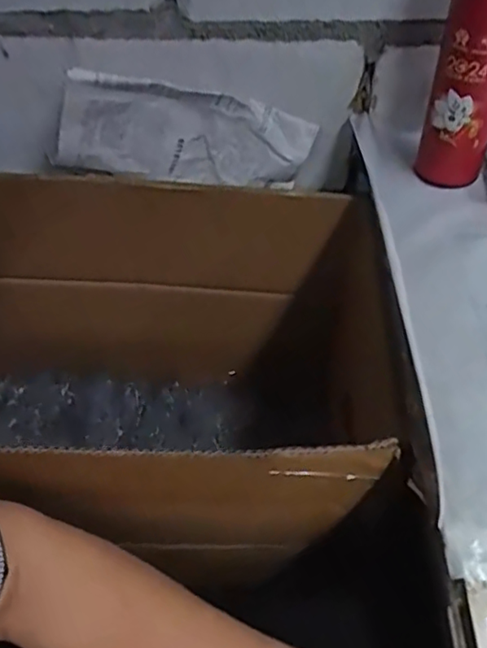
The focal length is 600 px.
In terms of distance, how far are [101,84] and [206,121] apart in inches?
4.81

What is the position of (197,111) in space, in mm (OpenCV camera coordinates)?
(-52, -238, 677)

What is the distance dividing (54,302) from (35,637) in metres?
0.49

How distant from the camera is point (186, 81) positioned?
0.67m

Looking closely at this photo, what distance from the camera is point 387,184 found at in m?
0.62

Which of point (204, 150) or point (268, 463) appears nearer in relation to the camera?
point (268, 463)

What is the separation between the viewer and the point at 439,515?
14.94 inches

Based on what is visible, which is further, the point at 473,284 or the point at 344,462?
the point at 473,284

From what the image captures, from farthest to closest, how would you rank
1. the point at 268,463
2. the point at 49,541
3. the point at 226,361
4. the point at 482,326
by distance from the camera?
1. the point at 226,361
2. the point at 482,326
3. the point at 268,463
4. the point at 49,541

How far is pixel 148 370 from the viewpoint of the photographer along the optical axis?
34.39 inches

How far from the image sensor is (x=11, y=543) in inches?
13.13

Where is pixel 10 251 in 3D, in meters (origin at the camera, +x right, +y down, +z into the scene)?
(-0.294, -0.091, 0.756)

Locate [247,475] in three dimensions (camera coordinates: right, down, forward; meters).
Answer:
(0.003, 0.112, 0.442)

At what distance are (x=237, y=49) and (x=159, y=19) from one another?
0.308 feet

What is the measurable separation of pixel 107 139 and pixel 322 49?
0.26 m

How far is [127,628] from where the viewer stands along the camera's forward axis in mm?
351

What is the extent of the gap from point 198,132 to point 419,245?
296 mm

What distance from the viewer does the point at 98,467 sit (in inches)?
16.96

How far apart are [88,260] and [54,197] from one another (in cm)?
14.1

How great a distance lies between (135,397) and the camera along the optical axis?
0.85 m

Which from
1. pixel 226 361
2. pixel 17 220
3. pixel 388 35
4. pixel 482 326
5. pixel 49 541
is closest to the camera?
pixel 49 541

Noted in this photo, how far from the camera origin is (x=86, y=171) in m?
0.67

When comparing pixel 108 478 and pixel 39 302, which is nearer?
pixel 108 478
